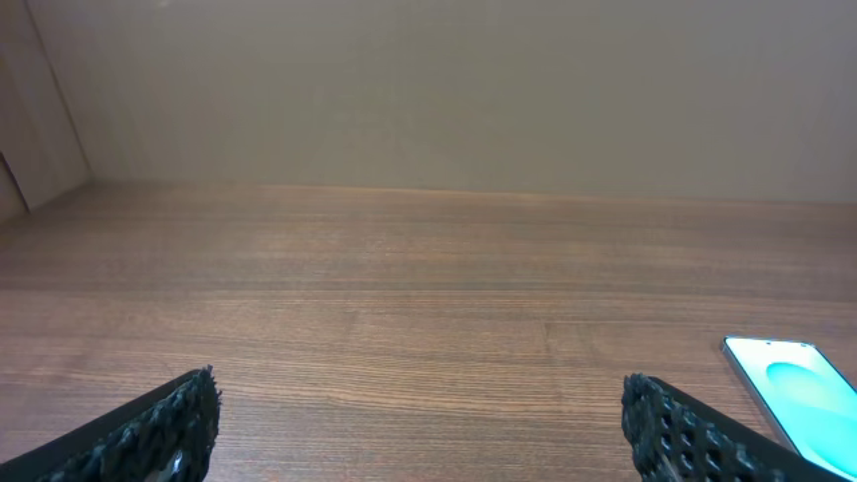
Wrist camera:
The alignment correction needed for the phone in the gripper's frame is 268 millimetres to the right and 160 millimetres down.
